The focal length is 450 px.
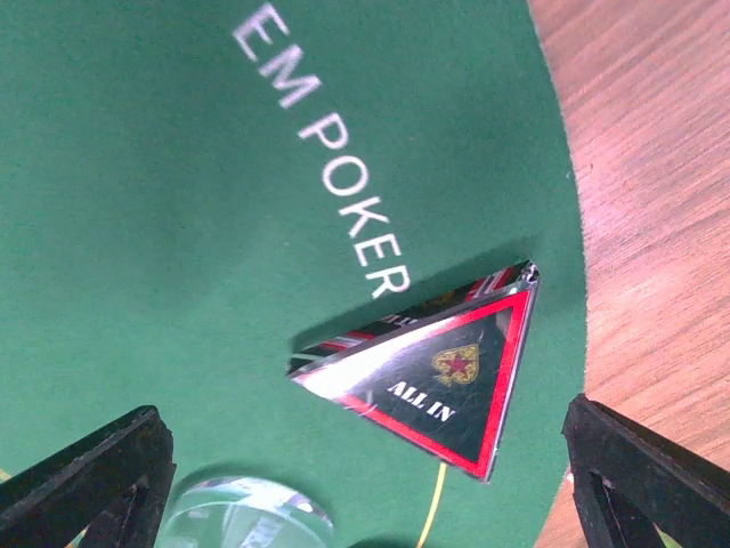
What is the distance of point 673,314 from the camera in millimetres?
115

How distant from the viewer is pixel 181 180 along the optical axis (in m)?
0.107

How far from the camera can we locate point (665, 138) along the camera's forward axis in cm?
9.7

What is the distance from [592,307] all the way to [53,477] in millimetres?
118

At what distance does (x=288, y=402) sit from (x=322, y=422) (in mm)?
12

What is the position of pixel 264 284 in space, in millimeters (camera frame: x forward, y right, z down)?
(117, -27, 2)

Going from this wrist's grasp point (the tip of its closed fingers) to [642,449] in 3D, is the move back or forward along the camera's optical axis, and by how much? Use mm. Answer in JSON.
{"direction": "back", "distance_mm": 26}

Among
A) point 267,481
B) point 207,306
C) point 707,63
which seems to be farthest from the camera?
point 267,481

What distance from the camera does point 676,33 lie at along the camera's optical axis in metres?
0.088

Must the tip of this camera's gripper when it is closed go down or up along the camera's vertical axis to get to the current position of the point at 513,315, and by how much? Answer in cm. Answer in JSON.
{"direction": "up", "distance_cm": 2.4}

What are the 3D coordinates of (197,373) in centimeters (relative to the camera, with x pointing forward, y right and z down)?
(13.1, -5.0, 2.9)

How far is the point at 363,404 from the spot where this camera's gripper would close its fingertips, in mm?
24

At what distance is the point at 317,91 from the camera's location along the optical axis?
0.096 m

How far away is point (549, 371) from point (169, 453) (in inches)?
3.84

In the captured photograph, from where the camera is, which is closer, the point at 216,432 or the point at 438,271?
the point at 438,271

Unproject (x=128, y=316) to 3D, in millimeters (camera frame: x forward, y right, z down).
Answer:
(124, -67, 11)

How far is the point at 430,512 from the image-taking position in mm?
149

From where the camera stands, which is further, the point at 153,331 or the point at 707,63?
the point at 153,331

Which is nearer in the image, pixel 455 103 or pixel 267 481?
pixel 455 103

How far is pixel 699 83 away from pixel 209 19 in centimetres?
10.3

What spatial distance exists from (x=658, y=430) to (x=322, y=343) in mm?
103

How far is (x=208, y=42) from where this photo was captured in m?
0.094

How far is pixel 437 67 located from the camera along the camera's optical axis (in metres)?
0.093

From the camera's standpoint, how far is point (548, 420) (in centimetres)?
13.0

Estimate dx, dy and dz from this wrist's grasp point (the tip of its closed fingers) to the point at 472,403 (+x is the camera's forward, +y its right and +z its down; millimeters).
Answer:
(20, 27, 0)

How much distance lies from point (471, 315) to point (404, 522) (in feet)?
0.291

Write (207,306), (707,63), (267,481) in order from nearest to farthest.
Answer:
(707,63), (207,306), (267,481)
